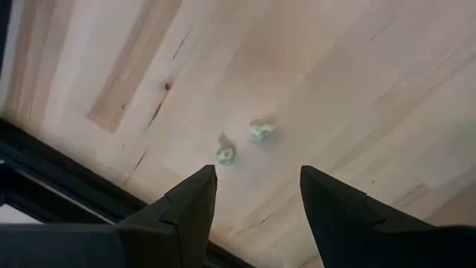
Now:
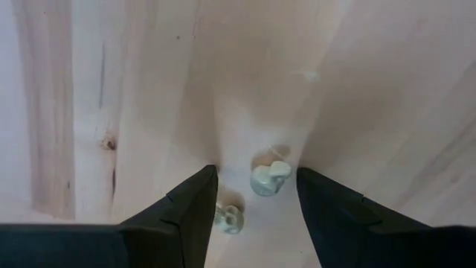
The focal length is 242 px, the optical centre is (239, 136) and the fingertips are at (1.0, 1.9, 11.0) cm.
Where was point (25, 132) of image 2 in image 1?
[113, 62]
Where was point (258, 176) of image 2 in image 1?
[253, 130]
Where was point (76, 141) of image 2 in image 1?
[145, 77]
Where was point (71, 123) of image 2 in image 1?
[147, 66]
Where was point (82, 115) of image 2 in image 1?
[158, 61]
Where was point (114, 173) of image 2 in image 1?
[160, 104]
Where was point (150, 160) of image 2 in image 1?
[188, 103]
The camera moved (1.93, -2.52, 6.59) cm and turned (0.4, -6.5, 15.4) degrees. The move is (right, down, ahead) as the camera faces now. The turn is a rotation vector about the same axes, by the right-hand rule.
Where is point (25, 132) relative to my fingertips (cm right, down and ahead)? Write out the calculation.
Same point in image 1: (113, 62)
Lens distortion: small
Without the rotation = (113, 62) rotated by (-0.4, 6.5, -15.4) degrees = (132, 98)
Disparity in x = 132 - 25 = 107 px
Pixels from centre = 132 - 239 = -107 px
Depth = (focal length × move right - pixels from centre × move ahead) / disparity = (242 × 1.93 - (-107) × 6.59) / 107 = (467.06 - (-705.13)) / 107 = 1172.19 / 107 = 11.0 cm
Right of the camera ≈ -9.9 cm
Down from the camera ≈ -0.2 cm
Offset = (right, down, depth) - fingertips = (-9.9, -0.2, 11.0) - (1.0, 1.9, 11.0) = (-10.9, -2.1, 0.0) cm
Between the fingers? no
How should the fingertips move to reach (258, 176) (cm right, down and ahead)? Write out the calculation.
Same point in image 1: (253, 130)
Lens distortion: small
Without the rotation = (253, 130) rotated by (-0.4, 6.5, -15.4) degrees = (279, 124)
Disparity in y = 124 - 176 = -52 px
Pixels from centre = 124 - 136 = -12 px
Depth = (focal length × move down - pixels from centre × move ahead) / disparity = (242 × (-2.52) - (-12) × 6.59) / (-52) = (-609.84 - (-79.08)) / (-52) = -530.76 / (-52) = 10.2 cm
Right of the camera = (x - centre x) × depth / focal length = (258 - 239) × 10.2 / 242 = 0.8 cm
Down from the camera = (y - centre y) × depth / focal length = (176 - 136) × 10.2 / 242 = 1.7 cm
Offset = (right, down, depth) - fingertips = (0.8, 1.7, 10.2) - (1.0, 1.9, 11.0) = (-0.2, -0.2, -0.8) cm
Between the fingers? yes
